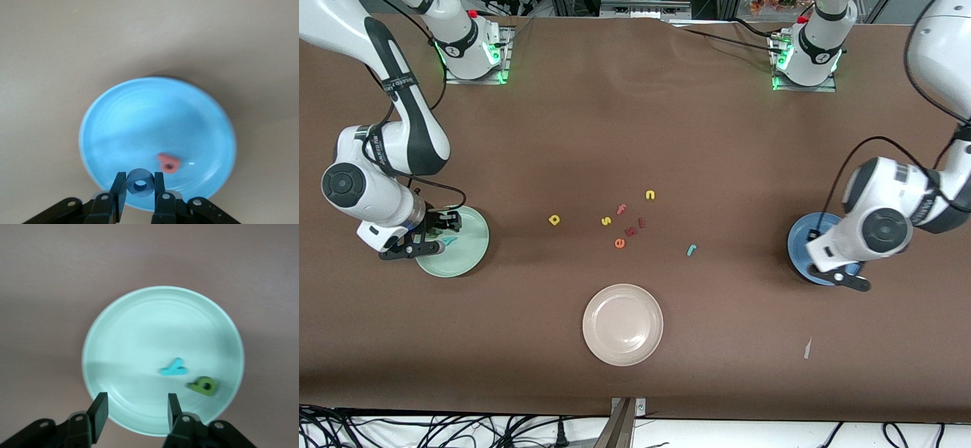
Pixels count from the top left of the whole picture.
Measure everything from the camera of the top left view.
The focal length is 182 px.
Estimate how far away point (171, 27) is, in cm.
20.0
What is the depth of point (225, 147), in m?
0.22
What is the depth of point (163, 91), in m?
0.21
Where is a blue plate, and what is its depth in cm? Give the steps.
Position in the image: (140, 117)
Opposite edges: (81, 126), (235, 148)
Size in the image = sqrt((235 - 81)^2 + (148 - 126)^2) = 156 px
Physical size: about 19.2 cm
Distance = focal length * physical size / size in the image = 182 * 19.2 / 156 = 22.4 cm
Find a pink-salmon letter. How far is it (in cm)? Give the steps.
Position in the image: (168, 162)
Opposite edges: (158, 161), (179, 167)
Size in the image = sqrt((179 - 158)^2 + (167 - 161)^2) = 22 px
Physical size: about 2.9 cm
Distance = focal length * physical size / size in the image = 182 * 2.9 / 22 = 24.0 cm
